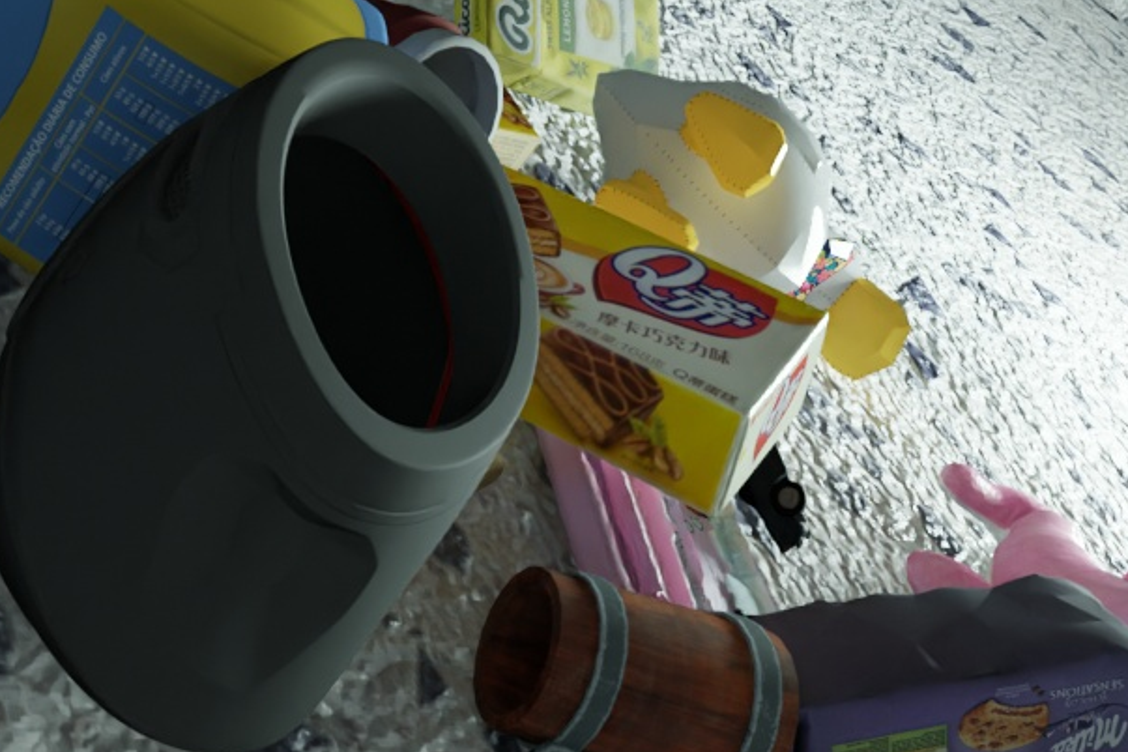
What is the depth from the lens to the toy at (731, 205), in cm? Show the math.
Edges: (592, 99), (908, 320)
Real size across the line of sight ~ 24.4 cm
Size in pixels = sqrt((908 - 592)**2 + (320 - 99)**2) = 386 px
Focal length ~ 1720 px
Depth = focal length * real size / size in pixels = 1720 * 24.4 / 386 = 108.7 cm
